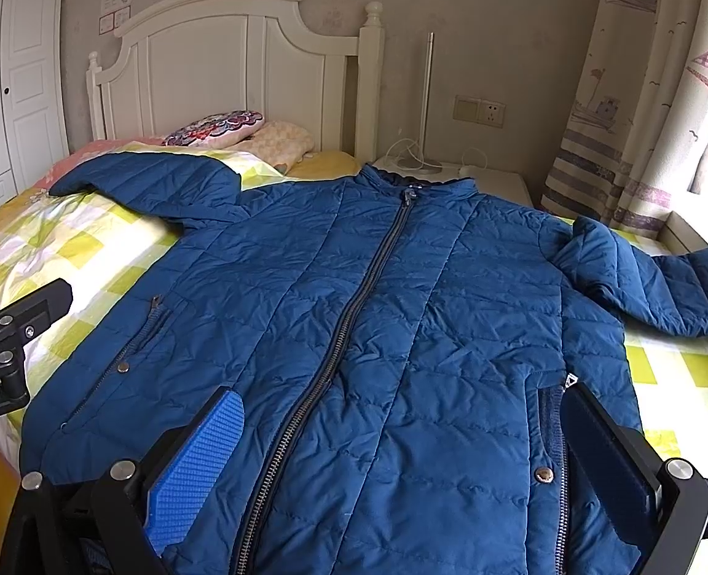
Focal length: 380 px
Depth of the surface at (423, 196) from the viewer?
Its depth is about 0.558 meters.

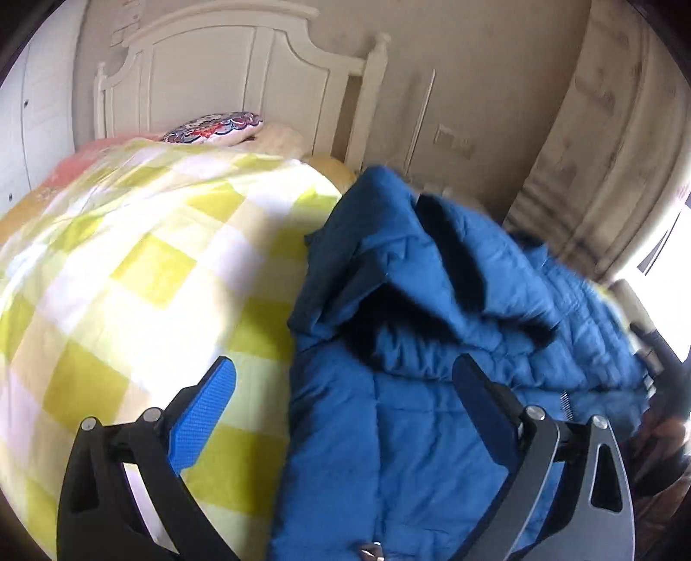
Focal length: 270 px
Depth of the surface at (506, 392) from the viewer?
Its depth is about 0.074 meters.

